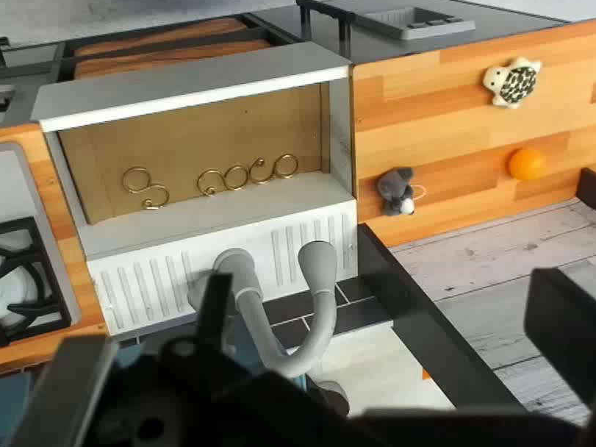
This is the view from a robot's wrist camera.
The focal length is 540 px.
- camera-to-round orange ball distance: 70.5 cm
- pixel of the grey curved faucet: <325, 311>
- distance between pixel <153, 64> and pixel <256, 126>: 18.7 cm
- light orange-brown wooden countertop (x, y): <433, 123>
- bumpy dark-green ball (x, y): not in view
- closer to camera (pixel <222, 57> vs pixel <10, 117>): pixel <10, 117>
